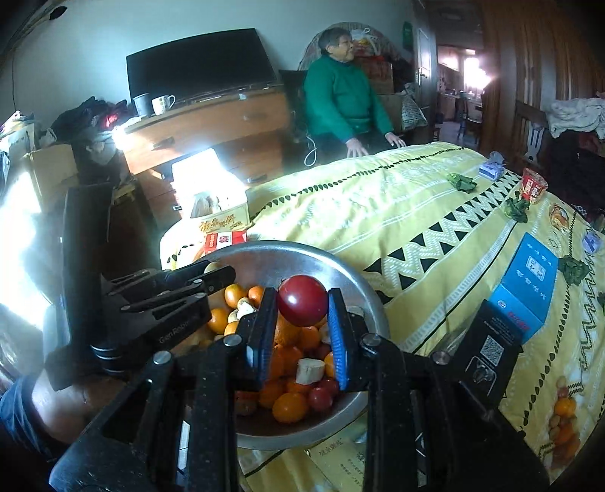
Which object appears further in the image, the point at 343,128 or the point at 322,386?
the point at 343,128

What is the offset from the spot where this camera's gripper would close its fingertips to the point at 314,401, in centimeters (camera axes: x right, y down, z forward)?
(1.5, 12.9, 6.8)

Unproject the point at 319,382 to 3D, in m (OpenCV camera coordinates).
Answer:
(0.024, 0.159, 0.227)

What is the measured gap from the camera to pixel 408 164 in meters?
0.778

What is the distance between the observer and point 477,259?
1.273ft

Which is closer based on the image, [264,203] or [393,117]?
[264,203]

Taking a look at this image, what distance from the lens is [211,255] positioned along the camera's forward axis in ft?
1.105

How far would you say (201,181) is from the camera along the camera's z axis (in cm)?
57.9

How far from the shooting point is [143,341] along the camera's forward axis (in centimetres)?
9.4

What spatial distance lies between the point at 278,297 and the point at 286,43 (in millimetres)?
1833

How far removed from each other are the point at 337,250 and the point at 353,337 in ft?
1.214

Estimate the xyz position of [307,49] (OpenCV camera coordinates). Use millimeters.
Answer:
(71, -1452, 1320)

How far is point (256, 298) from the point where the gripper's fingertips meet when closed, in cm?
21.3

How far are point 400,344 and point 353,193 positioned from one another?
0.437m

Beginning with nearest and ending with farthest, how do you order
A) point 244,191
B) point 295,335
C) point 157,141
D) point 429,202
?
point 295,335
point 244,191
point 429,202
point 157,141

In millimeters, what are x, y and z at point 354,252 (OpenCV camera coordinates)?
(109, 22, 440)

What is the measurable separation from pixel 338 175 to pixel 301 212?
0.782 ft

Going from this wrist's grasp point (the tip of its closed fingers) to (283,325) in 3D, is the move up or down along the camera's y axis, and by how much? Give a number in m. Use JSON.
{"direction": "down", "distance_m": 0.061}

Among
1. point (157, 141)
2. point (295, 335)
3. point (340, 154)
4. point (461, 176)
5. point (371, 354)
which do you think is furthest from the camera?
point (340, 154)

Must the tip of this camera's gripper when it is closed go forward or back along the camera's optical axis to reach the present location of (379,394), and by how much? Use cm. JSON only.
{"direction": "back", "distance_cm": 7.7}

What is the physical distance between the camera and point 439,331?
0.288m

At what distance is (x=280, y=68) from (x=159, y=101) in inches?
37.10

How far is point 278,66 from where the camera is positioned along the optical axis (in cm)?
131.1

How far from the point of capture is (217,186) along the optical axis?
580 mm

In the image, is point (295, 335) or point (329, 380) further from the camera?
point (295, 335)

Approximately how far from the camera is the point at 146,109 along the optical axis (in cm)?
81.8

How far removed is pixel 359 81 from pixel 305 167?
636mm
